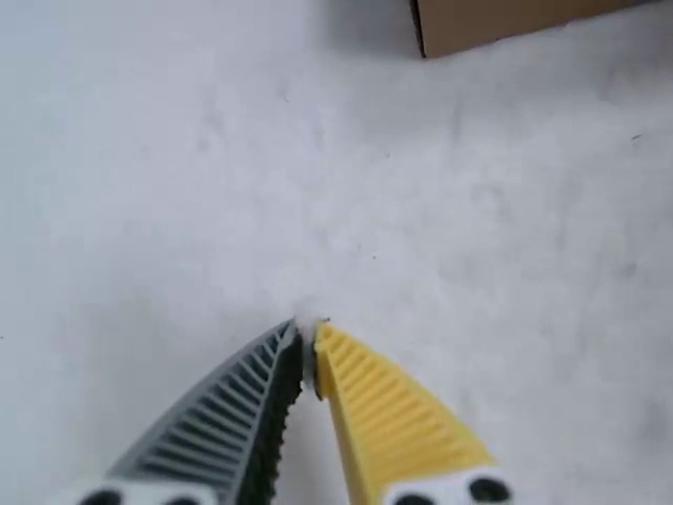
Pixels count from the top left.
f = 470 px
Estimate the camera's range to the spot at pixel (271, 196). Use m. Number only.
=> 0.175
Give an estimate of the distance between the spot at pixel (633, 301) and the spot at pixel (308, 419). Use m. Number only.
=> 0.102
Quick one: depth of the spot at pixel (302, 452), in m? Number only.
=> 0.147
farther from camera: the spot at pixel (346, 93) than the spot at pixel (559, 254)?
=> Yes.
